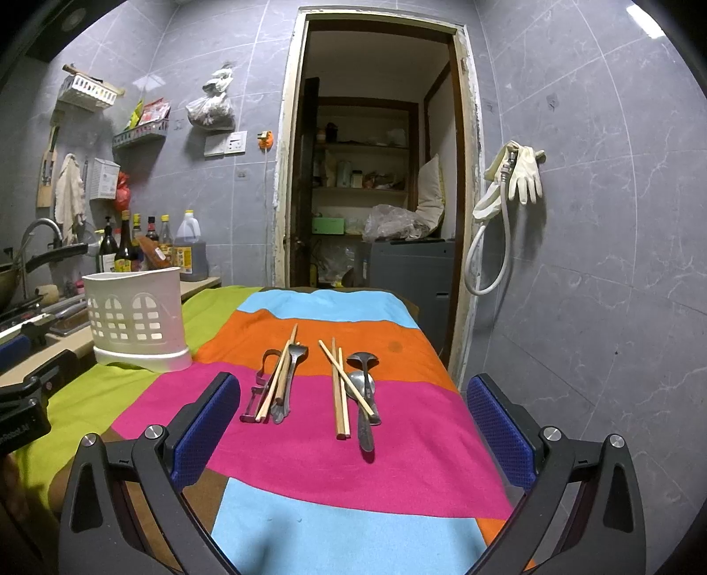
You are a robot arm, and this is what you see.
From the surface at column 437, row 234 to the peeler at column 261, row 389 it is 167.1cm.
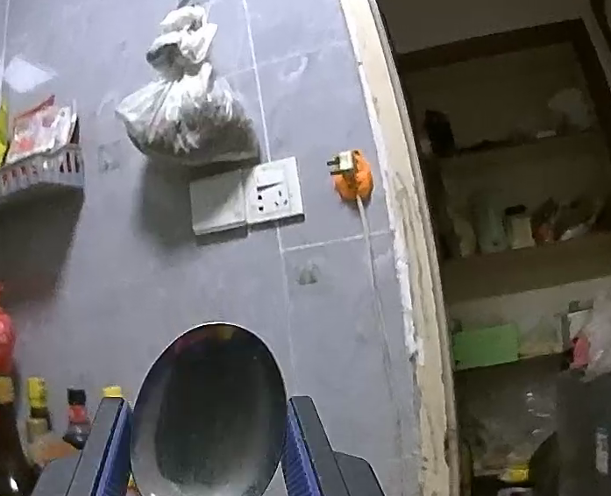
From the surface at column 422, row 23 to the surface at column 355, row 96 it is 146.4cm.
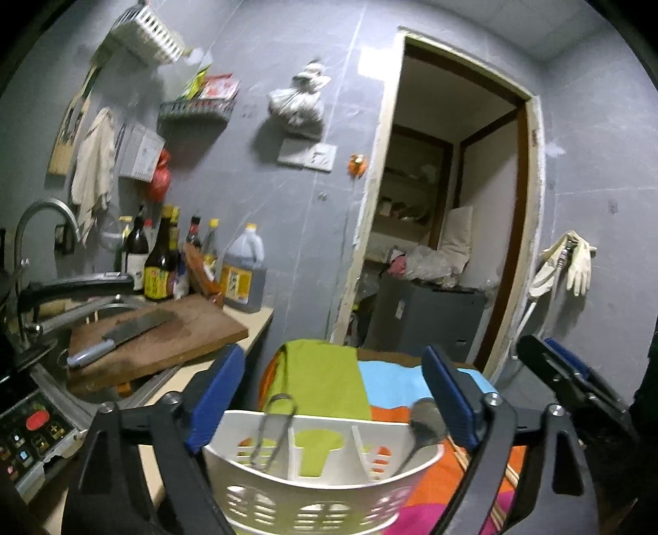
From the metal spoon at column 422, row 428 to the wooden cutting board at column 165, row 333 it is 45.3cm.
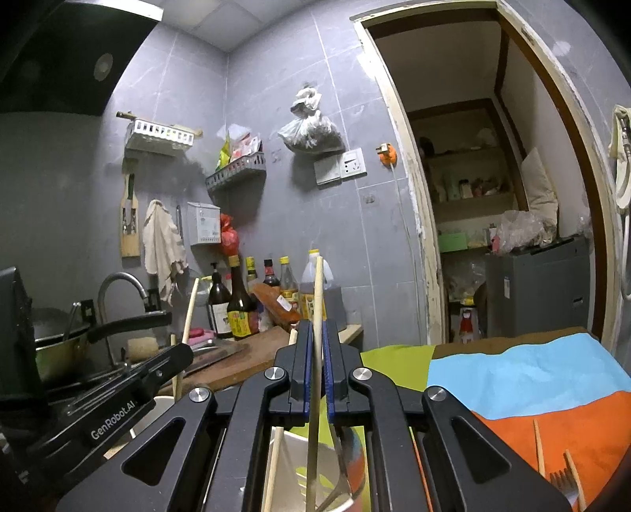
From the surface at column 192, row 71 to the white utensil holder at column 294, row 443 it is 140.8cm.
